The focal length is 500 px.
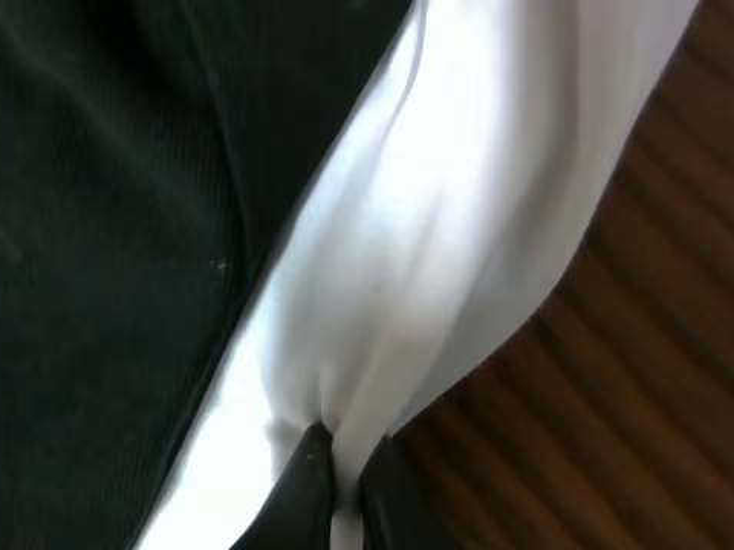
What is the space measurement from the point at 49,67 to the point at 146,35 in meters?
0.021

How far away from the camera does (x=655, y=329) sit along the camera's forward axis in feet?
0.319

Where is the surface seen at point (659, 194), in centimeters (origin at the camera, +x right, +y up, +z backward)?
(5.6, 1.5, -9.6)

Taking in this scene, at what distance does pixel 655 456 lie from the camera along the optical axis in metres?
0.098

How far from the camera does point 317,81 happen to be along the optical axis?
0.315 feet

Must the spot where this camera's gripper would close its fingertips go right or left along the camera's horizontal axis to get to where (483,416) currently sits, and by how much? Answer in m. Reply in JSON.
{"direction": "right", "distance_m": 0.028}

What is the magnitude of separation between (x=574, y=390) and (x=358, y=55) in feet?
0.253

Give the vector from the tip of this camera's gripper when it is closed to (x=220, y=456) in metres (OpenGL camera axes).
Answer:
(-0.026, -0.004, -0.008)

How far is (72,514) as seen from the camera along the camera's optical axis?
0.338 ft

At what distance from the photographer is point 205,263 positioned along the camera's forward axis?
0.328 feet

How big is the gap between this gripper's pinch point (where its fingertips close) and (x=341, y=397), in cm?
1.0

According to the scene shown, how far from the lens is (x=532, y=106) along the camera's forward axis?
0.094 m

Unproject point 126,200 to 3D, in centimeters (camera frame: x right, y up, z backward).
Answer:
(-5.0, 1.5, -10.0)

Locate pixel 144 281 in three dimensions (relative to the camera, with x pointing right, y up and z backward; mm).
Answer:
(-46, -1, -101)

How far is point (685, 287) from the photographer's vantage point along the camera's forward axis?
9.7 cm

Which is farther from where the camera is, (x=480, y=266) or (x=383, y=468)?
(x=480, y=266)

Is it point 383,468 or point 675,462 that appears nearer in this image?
point 383,468

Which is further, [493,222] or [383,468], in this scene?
[493,222]

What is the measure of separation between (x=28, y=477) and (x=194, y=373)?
45 millimetres

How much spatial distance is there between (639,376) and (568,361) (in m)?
0.014

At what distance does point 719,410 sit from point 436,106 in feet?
0.262

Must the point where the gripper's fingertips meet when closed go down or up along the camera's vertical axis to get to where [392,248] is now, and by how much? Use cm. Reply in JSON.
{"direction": "up", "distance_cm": 3.9}

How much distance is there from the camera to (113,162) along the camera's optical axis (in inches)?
3.89

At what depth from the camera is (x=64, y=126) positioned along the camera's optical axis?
3.90 inches

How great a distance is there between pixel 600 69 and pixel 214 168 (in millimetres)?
76
